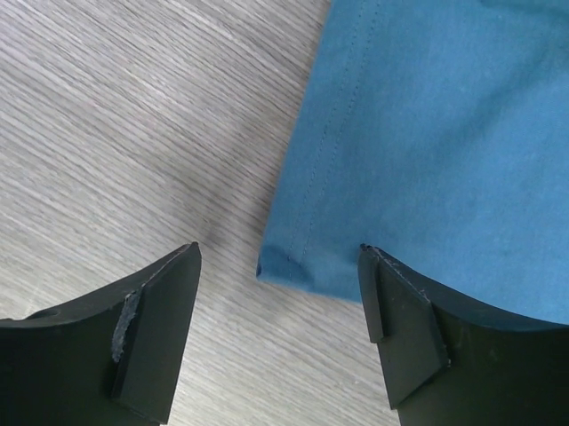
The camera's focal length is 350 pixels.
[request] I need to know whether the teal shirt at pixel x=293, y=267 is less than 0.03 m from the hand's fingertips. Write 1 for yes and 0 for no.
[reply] 1
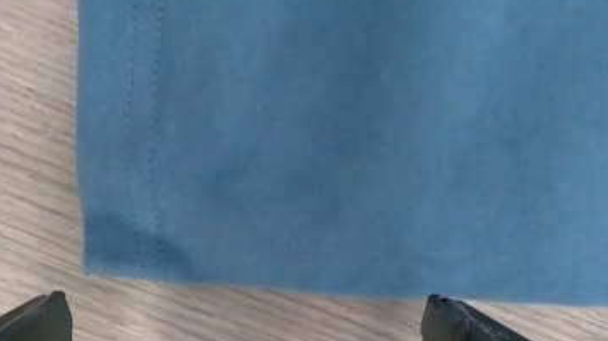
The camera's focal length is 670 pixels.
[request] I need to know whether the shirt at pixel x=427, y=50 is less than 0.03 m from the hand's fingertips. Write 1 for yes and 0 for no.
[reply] 0
